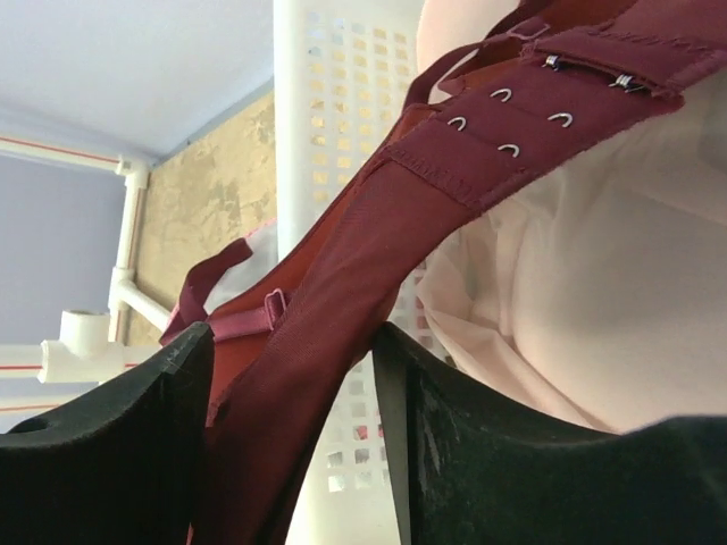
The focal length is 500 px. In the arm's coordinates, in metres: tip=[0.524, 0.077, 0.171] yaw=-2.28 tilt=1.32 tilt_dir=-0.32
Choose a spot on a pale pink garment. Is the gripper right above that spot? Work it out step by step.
Pale pink garment: at (594, 294)
Going straight down, the gripper lands at: (526, 348)
Error right in the image ≈ 0.033 m
Error up in the image ≈ 0.019 m
Image right, in the arm's axes = (cos(yaw), sin(yaw)) = (cos(-2.28), sin(-2.28)) = (-0.651, -0.759)
Image up, in the arm's axes = (-sin(yaw), cos(yaw)) = (0.759, -0.651)
Move = error right × image right + error up × image up = 0.033 × (-0.651, -0.759) + 0.019 × (0.759, -0.651) = (-0.007, -0.037) m
Goal = tip + move = (0.524, 0.077) + (-0.007, -0.037) = (0.517, 0.040) m
Length of the move = √((-0.007)² + (-0.037)²) = 0.038 m
Lined up (within 0.02 m)? 0.038 ≥ 0.02, so no
